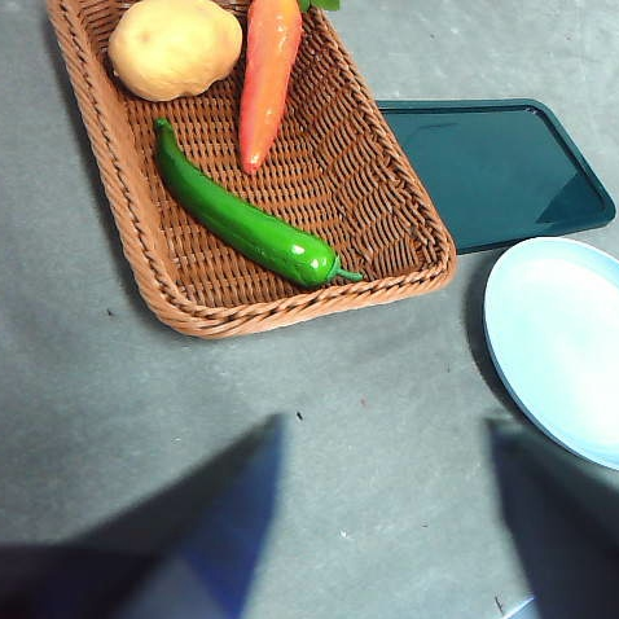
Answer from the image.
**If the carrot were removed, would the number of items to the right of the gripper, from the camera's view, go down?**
no

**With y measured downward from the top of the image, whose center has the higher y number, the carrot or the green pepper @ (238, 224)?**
the green pepper

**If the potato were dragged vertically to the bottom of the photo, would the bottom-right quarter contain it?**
no

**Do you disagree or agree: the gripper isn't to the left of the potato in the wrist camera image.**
agree

